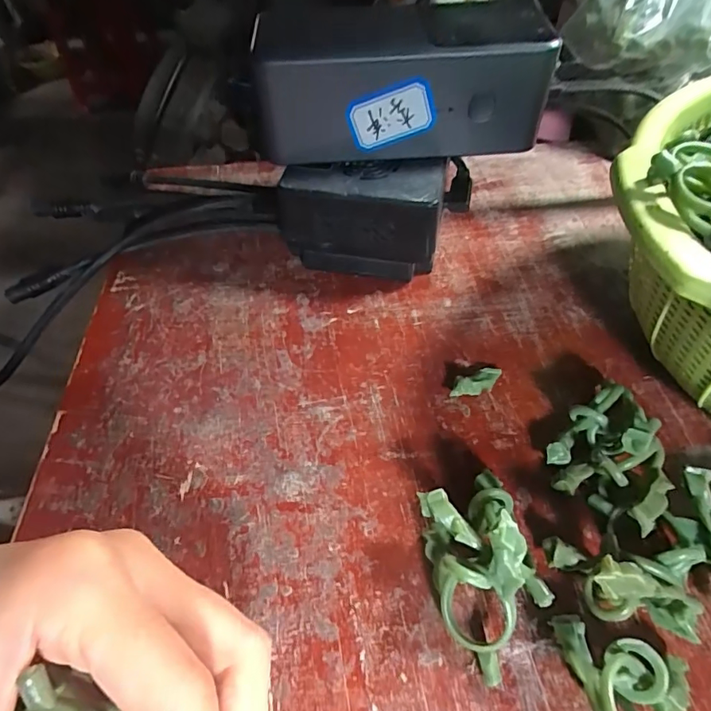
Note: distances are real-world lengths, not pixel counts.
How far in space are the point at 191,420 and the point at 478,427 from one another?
0.12 metres

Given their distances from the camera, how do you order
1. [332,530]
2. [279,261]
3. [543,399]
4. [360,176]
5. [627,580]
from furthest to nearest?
[279,261] > [360,176] > [543,399] > [332,530] > [627,580]

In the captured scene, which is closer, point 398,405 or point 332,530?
point 332,530

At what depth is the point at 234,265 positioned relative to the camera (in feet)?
0.86

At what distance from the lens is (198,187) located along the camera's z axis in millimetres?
301

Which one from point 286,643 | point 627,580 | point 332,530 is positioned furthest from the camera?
point 332,530

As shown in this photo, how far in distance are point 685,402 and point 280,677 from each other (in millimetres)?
190

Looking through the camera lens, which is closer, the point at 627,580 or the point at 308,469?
the point at 627,580

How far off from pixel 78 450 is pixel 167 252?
0.391 feet

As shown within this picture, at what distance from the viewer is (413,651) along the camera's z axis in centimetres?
15.4

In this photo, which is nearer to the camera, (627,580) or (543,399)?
(627,580)

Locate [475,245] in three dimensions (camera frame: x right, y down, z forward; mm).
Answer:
(66, -61, 269)

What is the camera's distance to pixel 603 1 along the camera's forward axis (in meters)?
0.29

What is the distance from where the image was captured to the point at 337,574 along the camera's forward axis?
168 millimetres

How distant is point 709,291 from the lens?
137 millimetres

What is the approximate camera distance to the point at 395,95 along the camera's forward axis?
0.20 m

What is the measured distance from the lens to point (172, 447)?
20.0 cm

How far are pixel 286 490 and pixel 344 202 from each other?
0.424ft

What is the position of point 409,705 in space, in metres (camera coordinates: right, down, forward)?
(0.016, 0.105, 0.145)

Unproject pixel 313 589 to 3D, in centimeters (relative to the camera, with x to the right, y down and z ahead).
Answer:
(-1.4, 8.0, 16.6)

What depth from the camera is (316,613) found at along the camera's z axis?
161 mm

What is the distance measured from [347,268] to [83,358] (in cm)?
13.6

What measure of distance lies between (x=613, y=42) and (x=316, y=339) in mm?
247
